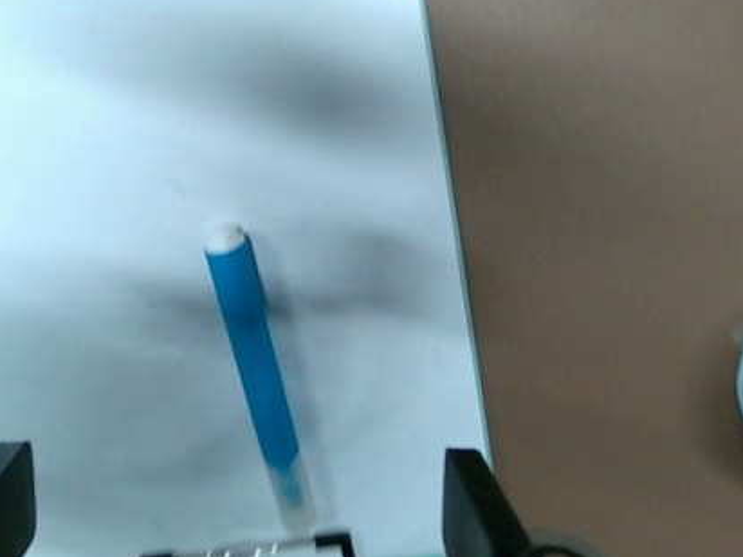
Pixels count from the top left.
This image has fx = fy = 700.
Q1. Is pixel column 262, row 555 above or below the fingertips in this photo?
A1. below

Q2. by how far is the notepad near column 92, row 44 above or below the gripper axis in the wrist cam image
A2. 10.8cm up

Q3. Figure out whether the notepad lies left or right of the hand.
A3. left

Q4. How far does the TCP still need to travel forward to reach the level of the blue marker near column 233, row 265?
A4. around 9.1cm

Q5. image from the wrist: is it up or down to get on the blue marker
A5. up

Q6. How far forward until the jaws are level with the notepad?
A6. around 9.2cm

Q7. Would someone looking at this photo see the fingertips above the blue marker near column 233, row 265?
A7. no

